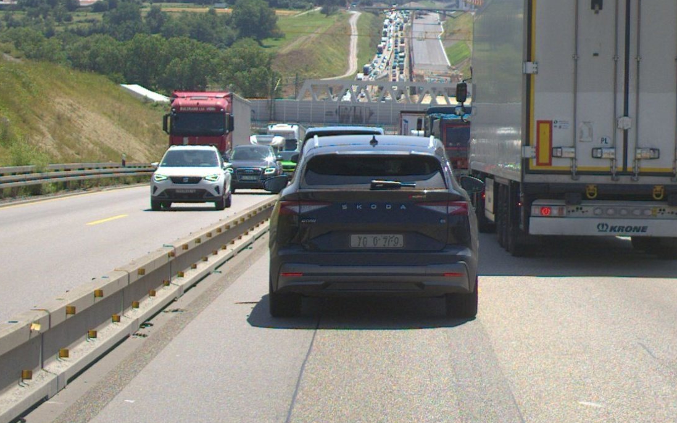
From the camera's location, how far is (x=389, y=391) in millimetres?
13183

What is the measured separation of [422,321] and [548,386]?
169 inches

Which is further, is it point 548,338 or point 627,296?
point 627,296

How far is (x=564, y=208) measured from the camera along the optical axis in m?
26.0

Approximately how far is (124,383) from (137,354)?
1750mm

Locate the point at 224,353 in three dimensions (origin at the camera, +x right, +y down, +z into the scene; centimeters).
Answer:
(-83, 102, 1539)

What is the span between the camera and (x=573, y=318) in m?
18.6

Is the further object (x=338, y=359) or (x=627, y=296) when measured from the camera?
(x=627, y=296)

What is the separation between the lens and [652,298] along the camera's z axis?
21008 mm

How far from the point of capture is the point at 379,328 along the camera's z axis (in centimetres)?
1750

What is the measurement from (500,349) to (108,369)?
3.22 metres

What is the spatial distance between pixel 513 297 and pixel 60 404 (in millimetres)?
9195

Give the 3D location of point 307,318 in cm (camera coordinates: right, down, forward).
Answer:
(-26, 91, 1803)

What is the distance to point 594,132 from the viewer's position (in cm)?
2586

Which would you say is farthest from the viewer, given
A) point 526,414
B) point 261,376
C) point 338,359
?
point 338,359

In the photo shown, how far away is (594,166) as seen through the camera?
1015 inches

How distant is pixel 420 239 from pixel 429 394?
4.36 metres

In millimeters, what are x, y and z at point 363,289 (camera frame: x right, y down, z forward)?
(208, 633, 17322)

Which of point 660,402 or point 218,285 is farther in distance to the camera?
point 218,285

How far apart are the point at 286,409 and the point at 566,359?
346 centimetres

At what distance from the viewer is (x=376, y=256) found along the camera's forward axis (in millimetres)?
16970

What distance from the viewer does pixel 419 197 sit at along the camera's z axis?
17.2 metres

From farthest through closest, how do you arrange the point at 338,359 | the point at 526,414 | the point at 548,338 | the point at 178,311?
the point at 178,311
the point at 548,338
the point at 338,359
the point at 526,414
